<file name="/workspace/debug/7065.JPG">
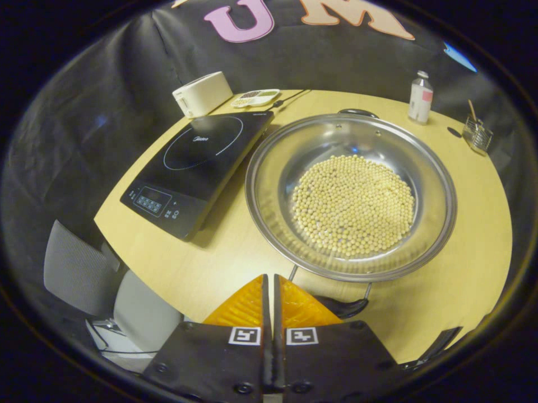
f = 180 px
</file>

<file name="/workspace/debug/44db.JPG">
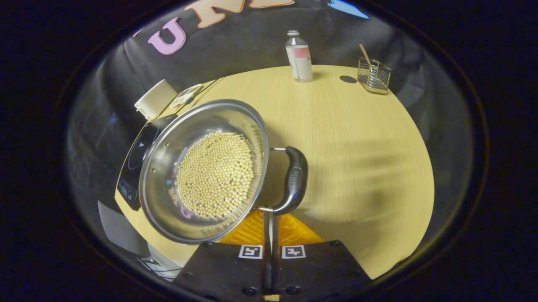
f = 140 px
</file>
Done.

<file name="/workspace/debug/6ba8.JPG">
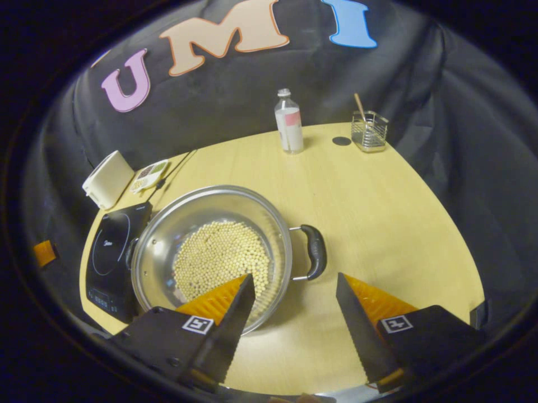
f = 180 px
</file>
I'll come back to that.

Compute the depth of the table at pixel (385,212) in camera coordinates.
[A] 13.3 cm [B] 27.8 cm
[B]

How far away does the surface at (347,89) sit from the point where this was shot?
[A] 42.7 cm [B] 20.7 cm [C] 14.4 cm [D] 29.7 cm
[A]

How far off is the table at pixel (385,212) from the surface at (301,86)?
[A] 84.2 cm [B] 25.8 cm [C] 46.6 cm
[C]

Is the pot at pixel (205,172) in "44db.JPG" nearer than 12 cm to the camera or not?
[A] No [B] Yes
[A]

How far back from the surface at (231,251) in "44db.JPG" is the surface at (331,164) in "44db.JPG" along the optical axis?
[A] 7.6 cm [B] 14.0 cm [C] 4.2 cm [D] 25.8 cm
[B]

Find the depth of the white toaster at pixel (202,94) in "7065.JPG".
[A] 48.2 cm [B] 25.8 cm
[A]

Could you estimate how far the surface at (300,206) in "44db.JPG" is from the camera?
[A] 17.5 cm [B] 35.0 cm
[A]

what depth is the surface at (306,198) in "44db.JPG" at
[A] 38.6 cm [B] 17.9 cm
[B]

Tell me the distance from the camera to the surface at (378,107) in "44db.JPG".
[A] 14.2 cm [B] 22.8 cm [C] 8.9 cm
[B]

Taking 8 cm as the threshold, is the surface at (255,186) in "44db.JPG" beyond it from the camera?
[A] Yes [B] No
[A]

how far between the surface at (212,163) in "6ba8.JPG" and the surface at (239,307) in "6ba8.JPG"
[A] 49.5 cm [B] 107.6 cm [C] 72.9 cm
[A]

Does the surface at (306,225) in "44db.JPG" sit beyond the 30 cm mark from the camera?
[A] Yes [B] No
[B]

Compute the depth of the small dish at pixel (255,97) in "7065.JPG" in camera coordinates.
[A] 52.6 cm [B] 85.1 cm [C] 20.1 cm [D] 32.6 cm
[A]

